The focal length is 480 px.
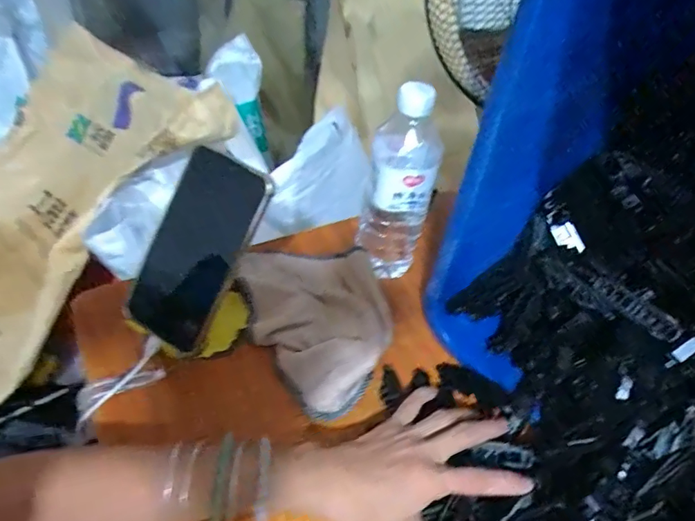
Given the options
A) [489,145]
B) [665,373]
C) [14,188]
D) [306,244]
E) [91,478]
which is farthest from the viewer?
[14,188]

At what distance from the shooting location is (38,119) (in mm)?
930

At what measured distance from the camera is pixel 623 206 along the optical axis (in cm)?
45.3

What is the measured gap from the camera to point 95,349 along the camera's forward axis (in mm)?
504

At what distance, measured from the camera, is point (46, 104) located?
0.908 metres

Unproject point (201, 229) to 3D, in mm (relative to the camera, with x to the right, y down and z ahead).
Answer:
(-131, -28, 430)

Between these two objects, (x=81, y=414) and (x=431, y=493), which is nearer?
(x=431, y=493)

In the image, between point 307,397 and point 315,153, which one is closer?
point 307,397

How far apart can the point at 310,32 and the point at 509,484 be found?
4.144 ft

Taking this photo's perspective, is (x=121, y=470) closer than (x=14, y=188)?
Yes

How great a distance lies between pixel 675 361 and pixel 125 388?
0.464 metres

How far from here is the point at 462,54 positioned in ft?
2.029

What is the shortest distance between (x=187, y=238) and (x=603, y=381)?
384mm

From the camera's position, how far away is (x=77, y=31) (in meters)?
0.899

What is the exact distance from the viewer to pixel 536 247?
1.569 feet

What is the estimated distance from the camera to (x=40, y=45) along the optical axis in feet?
3.162

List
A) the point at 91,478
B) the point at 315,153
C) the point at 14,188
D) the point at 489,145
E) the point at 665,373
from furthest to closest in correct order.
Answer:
1. the point at 14,188
2. the point at 315,153
3. the point at 665,373
4. the point at 489,145
5. the point at 91,478

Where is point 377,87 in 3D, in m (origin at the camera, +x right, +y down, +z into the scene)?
(0.074, -0.432, 1.194)

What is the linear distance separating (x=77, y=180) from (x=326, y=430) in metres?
0.796

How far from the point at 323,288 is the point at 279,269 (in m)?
0.062

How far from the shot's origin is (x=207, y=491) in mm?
329

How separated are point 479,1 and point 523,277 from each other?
39.0cm

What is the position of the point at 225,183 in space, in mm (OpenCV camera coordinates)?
(-99, -63, 389)
